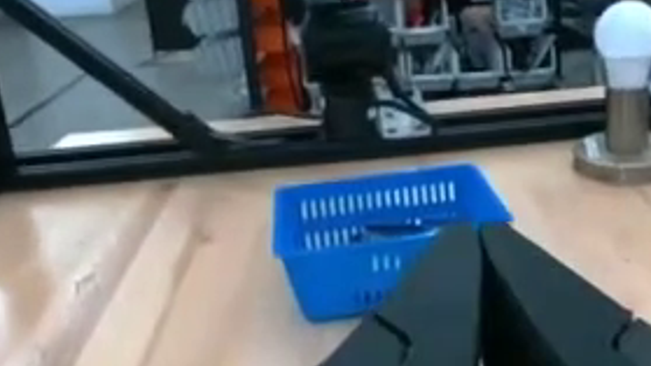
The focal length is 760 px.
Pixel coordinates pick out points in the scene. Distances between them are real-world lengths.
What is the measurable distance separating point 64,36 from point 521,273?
2.420 ft

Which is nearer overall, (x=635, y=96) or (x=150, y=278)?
(x=150, y=278)

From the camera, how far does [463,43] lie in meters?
2.33

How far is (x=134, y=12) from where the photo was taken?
4.92 m

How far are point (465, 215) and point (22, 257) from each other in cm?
36.3

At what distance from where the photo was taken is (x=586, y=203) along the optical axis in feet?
2.02

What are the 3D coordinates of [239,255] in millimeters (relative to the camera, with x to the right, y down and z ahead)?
(-66, 55, 606)

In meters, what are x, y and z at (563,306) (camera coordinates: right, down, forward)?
(0.024, 0.012, 0.076)

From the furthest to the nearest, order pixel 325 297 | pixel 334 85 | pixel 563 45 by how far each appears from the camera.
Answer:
pixel 563 45, pixel 334 85, pixel 325 297

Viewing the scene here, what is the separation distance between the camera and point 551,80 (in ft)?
7.40

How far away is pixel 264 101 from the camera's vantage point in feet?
8.90

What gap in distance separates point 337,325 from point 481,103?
1.444 feet

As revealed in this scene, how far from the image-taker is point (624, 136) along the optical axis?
658mm

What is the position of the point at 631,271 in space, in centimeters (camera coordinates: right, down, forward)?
(21.1, 6.1, 51.1)

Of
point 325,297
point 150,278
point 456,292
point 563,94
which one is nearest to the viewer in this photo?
point 456,292

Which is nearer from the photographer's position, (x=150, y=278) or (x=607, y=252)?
(x=607, y=252)

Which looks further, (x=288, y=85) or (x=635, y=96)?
(x=288, y=85)

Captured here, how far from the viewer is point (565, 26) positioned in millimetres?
2318

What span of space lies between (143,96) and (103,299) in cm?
26.3

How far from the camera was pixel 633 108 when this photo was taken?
649 mm

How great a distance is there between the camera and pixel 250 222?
2.167 feet

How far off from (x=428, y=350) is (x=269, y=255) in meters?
0.54

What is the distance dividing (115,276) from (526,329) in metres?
0.56
